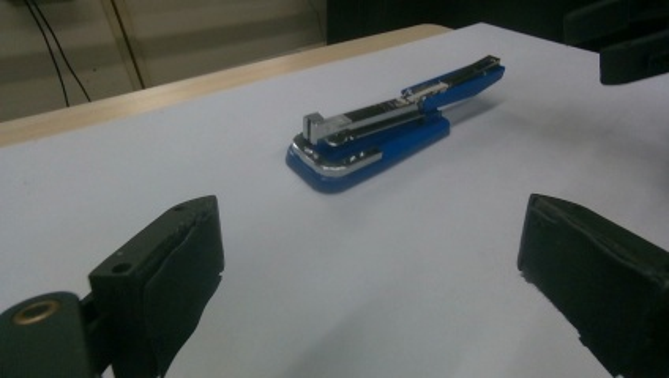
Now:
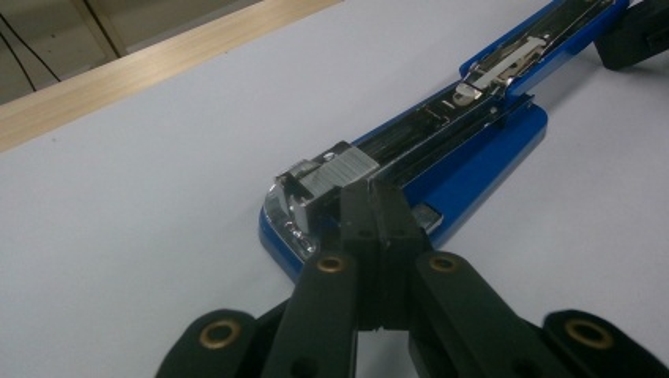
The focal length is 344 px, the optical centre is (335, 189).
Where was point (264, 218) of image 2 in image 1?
[291, 148]
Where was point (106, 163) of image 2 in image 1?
[195, 125]
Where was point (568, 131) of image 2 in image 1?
[462, 134]
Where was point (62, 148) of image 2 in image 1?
[166, 116]
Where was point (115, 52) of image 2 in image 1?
[142, 87]
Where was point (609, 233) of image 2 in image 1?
[468, 175]
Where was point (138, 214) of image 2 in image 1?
[216, 148]
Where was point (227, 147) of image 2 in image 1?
[268, 124]
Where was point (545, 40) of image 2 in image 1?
[448, 84]
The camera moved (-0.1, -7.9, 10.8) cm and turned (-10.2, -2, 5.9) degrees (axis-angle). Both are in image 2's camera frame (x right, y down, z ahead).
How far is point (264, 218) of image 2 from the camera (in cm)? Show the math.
In image 1: (291, 148)
Lens distortion: small
Corrected for the turn = (291, 148) rotated by (10.2, 2, -5.9) degrees = (294, 89)
Shift in y = 89 - 218 = -129 px
Pixels from centre = 89 - 189 = -100 px
Depth = (focal length * move down - pixels from centre * move ahead) / shift = (344 * (-7.9) - (-100) * 10.8) / (-129) = (-2717.6 - (-1080)) / (-129) = -1637.6 / (-129) = 12.7 cm
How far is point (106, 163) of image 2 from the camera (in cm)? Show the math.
In image 1: (195, 125)
Lens distortion: small
Corrected for the turn = (195, 125) rotated by (10.2, 2, -5.9) degrees = (193, 75)
Shift in y = 75 - 163 = -88 px
Pixels from centre = 75 - 189 = -114 px
Depth = (focal length * move down - pixels from centre * move ahead) / shift = (344 * (-7.9) - (-114) * 10.8) / (-88) = (-2717.6 - (-1231.2)) / (-88) = -1486.4 / (-88) = 16.9 cm
